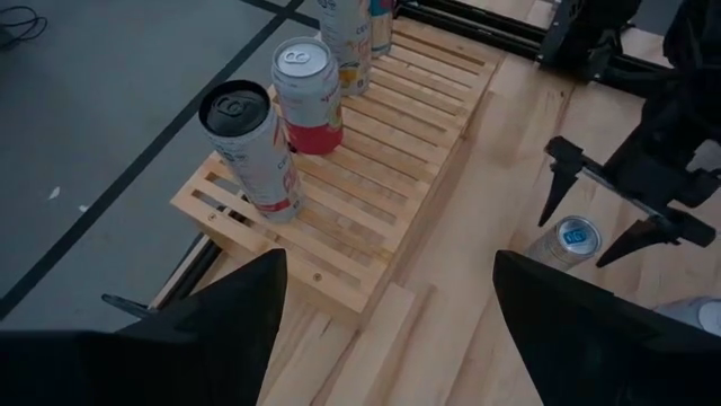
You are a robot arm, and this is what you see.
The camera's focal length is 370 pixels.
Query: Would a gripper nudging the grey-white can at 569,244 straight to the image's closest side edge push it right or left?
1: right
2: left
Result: 1
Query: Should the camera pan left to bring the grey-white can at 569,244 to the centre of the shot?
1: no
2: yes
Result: 1
